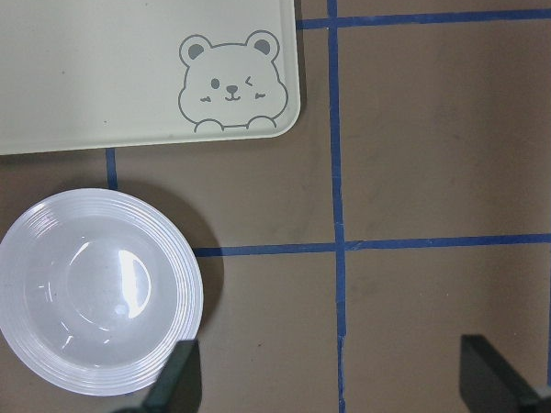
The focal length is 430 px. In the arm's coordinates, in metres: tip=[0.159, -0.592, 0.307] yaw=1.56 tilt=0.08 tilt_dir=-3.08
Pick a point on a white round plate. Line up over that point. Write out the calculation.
White round plate: pixel (96, 288)
Where the gripper would land: (309, 236)
Error right in the image: about -0.237 m
Error up in the image: about -0.053 m
Image right, in the arm's axes = (cos(yaw), sin(yaw)) = (cos(1.56), sin(1.56)) = (0.011, 1.000)
Image up, in the arm's axes = (-sin(yaw), cos(yaw)) = (-1.000, 0.011)
Move = error right * image right + error up * image up = -0.237 * (0.011, 1.000) + (-0.053) * (-1.000, 0.011) = (0.050, -0.238) m
Target = tip + move = (0.159, -0.592) + (0.050, -0.238) = (0.209, -0.830) m
Distance to move = sqrt(0.050^2 + (-0.238)^2) = 0.243 m
Lined up before the move (within 0.02 m)? 0.243 >= 0.02, so no
